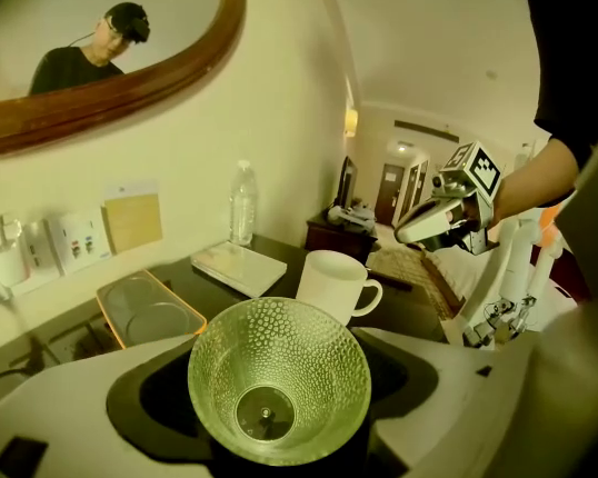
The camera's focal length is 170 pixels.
**What distance is the surface at [253, 336] from the camera at? (in millimetres) A rough figure will do.**
98 mm

**What distance is the surface at [370, 167] from the camera at? (in millimetres) A rough figure will do.**
3560 mm

**What distance is the surface at [320, 317] from the camera at? (in millimetres) A rough figure will do.**
103 mm

**What distance is the surface at [197, 123] from the camera at? (in millimetres) A rough figure will do.**
289 mm

